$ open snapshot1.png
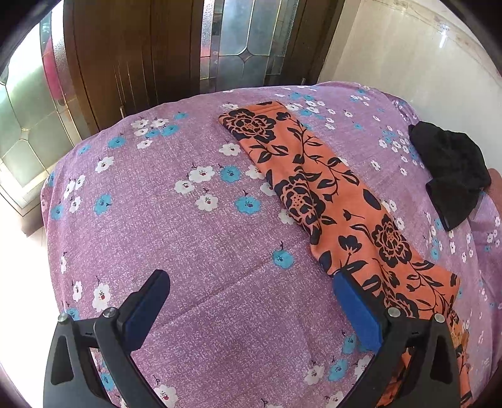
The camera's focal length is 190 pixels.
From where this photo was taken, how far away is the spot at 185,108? 25.6 centimeters
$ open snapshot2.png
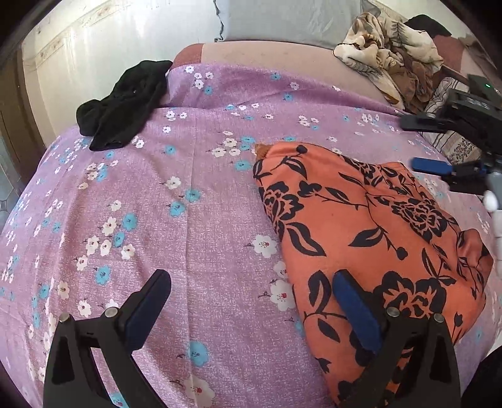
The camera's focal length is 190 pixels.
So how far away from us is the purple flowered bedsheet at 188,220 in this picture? 19.8 centimeters
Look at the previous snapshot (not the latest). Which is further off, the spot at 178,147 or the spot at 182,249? the spot at 178,147
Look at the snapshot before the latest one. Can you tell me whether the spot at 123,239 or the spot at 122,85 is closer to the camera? the spot at 123,239
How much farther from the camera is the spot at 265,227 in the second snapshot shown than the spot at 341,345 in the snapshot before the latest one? 6.8 centimeters
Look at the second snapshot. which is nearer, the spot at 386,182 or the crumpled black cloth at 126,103 the spot at 386,182
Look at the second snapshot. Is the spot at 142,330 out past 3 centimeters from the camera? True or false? true
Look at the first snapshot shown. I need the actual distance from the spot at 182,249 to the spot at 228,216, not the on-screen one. 5.0 centimeters
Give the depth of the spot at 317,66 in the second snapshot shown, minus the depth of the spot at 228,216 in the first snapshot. 21.9 centimeters
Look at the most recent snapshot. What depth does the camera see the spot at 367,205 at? 14.7 centimeters
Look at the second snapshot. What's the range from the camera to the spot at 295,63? 38.6 centimeters
